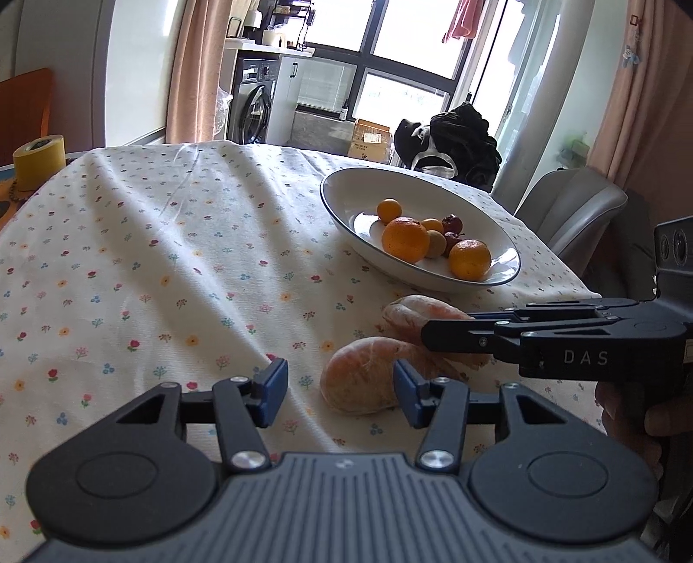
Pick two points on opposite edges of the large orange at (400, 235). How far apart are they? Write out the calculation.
Actual size: about 4.1 cm
Endpoints: (384, 228), (427, 249)
Size in pixels = sqrt((427 - 384)^2 + (249 - 228)^2) = 48 px
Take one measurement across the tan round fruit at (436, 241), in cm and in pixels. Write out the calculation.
Actual size: about 2.5 cm
Endpoints: (435, 257), (437, 230)
Size in pixels = sqrt((437 - 435)^2 + (257 - 230)^2) = 27 px
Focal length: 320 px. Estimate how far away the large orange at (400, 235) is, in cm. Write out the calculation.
Distance from the camera = focal length * actual size / size in pixels = 320 * 4.1 / 48 = 27.3 cm
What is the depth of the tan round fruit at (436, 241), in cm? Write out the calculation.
Distance from the camera = focal length * actual size / size in pixels = 320 * 2.5 / 27 = 29.6 cm
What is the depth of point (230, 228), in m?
0.267
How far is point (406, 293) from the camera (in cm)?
25.2
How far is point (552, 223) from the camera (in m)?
1.015
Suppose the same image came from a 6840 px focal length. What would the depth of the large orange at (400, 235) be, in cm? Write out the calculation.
Distance from the camera = focal length * actual size / size in pixels = 6840 * 4.1 / 48 = 584.2 cm
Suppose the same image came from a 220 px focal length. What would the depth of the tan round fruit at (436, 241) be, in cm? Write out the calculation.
Distance from the camera = focal length * actual size / size in pixels = 220 * 2.5 / 27 = 20.4 cm
